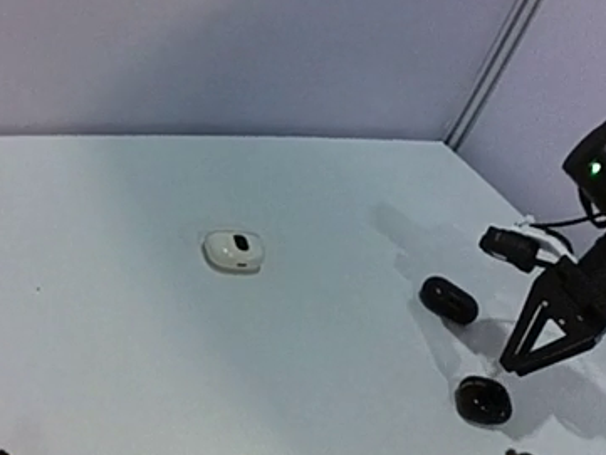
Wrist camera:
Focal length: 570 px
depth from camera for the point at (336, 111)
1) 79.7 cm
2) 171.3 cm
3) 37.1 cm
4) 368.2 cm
1)
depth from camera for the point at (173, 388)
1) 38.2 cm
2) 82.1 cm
1)
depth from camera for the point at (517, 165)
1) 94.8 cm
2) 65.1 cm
1)
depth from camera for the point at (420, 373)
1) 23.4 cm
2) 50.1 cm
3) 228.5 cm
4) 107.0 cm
2)
